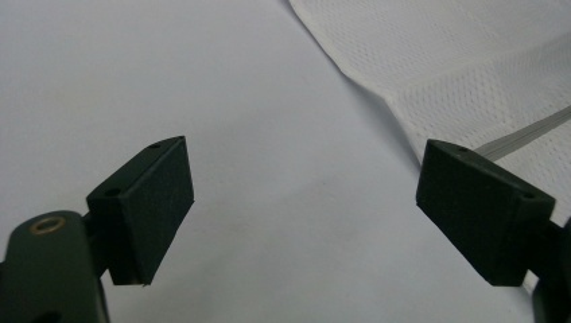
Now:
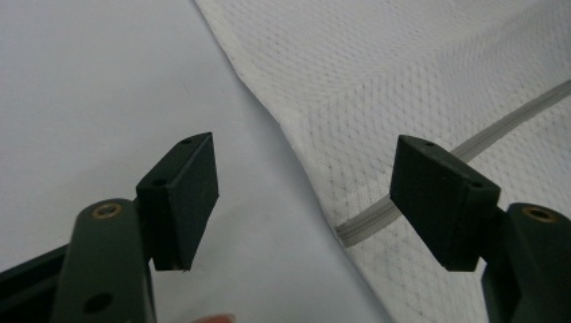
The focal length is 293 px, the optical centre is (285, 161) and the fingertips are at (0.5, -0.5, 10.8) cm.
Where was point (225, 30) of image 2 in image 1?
[328, 43]
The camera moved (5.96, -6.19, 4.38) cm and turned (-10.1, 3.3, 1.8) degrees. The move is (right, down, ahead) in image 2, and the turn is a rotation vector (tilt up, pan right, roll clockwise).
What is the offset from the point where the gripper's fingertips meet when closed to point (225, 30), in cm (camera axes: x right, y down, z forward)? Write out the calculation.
Same point in image 1: (328, 43)
Lens distortion: small
With the camera's turn undone = (328, 43) rotated by (10.1, -3.3, -1.8) degrees = (309, -22)
Disparity in x = 309 - 225 = 84 px
Pixels from centre = 309 - 285 = 24 px
Depth = (focal length · move right - pixels from centre · move ahead) / disparity = (293 · 5.96 - 24 · 4.38) / 84 = (1746.28 - 105.12) / 84 = 1641.16 / 84 = 19.5 cm
Right of the camera = (x - centre x) · depth / focal length = (225 - 285) · 19.5 / 293 = -4.0 cm
Down from the camera = (y - centre y) · depth / focal length = (30 - 161) · 19.5 / 293 = -8.7 cm
From the fingertips = (right, down, depth) - fingertips = (-4.0, -8.7, 19.5) - (0.5, -0.5, 10.8) = (-4.5, -8.2, 8.7) cm
Between the fingers? no
